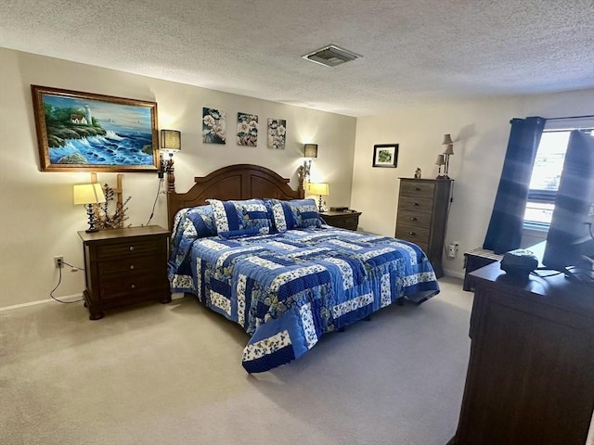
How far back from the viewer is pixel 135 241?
2992mm

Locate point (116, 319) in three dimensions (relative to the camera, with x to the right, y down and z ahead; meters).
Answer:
(-1.64, 0.88, 2.88)

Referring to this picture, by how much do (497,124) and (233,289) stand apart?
3705mm

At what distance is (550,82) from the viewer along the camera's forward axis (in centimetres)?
309

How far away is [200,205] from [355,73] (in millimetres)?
2279

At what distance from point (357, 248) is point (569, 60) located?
2260 mm

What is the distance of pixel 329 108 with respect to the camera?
4.74m

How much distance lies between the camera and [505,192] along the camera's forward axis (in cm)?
381

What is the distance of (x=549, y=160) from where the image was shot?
3.62 meters

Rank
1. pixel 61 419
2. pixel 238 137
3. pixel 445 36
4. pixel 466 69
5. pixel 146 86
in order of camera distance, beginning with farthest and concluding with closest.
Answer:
pixel 238 137, pixel 146 86, pixel 466 69, pixel 445 36, pixel 61 419

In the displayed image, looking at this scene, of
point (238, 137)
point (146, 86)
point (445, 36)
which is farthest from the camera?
point (238, 137)

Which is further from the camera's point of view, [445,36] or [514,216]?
[514,216]

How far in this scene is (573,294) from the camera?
1.19 meters

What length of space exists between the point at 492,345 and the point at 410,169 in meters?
3.84

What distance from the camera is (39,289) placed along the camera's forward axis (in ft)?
10.0

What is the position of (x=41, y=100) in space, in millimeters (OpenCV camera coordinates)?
(-2282, -1089, 2834)

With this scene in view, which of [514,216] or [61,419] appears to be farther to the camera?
[514,216]

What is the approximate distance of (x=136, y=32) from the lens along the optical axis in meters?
2.28

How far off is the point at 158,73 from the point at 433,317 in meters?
3.73

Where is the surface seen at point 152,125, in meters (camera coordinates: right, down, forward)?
(-1.57, -1.05, 3.45)

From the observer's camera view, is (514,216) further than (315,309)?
Yes

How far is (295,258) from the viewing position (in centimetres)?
273

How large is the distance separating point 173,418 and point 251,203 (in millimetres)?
2416
